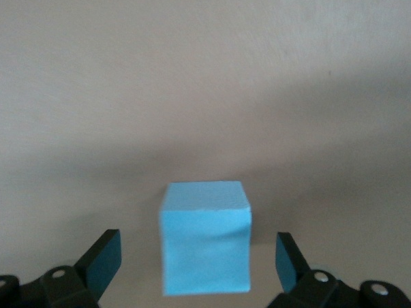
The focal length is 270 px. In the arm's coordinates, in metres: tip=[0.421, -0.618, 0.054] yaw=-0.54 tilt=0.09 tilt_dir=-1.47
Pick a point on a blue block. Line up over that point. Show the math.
Blue block: at (204, 247)
Where the gripper would land: (198, 246)
Gap right in the image ≈ 0.004 m
Gap up in the image ≈ 0.006 m
Image right, in the arm's axes = (cos(yaw), sin(yaw)) = (cos(-0.54), sin(-0.54)) = (0.858, -0.514)
Image up, in the arm's axes = (-sin(yaw), cos(yaw)) = (0.514, 0.858)
Move = gap right × image right + gap up × image up = 0.004 × (0.858, -0.514) + 0.006 × (0.514, 0.858) = (0.007, 0.003) m
New position = tip + move = (0.421, -0.618) + (0.007, 0.003) = (0.428, -0.615) m
Distance to move = √(0.007² + 0.003²) = 0.008 m
Lined up before moving (within 0.02 m)? 0.008 < 0.02, so yes
